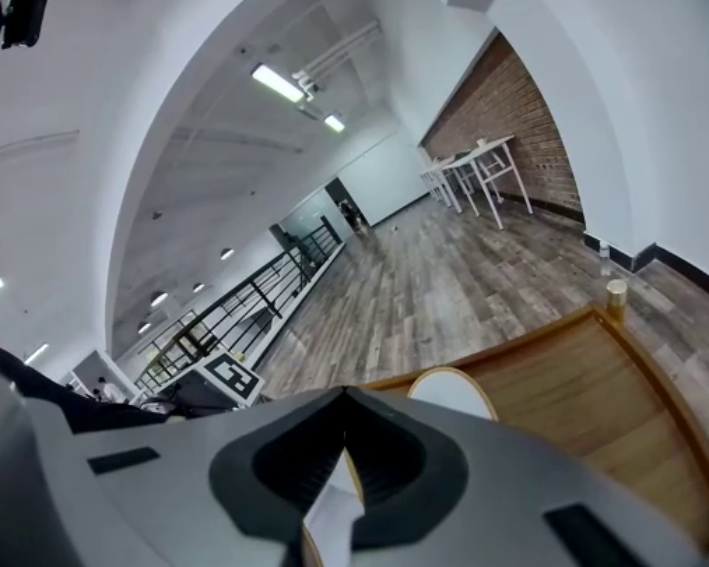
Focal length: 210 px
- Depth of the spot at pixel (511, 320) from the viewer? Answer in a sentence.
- In this image, the depth of the spot at pixel (511, 320) is roughly 99 centimetres.
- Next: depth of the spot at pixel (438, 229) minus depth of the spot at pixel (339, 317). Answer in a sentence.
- In this image, the spot at pixel (438, 229) is behind the spot at pixel (339, 317) by roughly 49 centimetres.
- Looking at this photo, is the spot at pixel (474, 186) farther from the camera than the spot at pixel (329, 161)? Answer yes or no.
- No
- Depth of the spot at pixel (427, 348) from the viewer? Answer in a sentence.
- Seen from the camera, the spot at pixel (427, 348) lies at a depth of 122 centimetres.
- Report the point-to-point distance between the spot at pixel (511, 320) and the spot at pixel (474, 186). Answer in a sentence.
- Measured point to point, the spot at pixel (511, 320) and the spot at pixel (474, 186) are 311 centimetres apart.
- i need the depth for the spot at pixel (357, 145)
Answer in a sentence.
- Judging by eye, the spot at pixel (357, 145) is 476 centimetres from the camera.
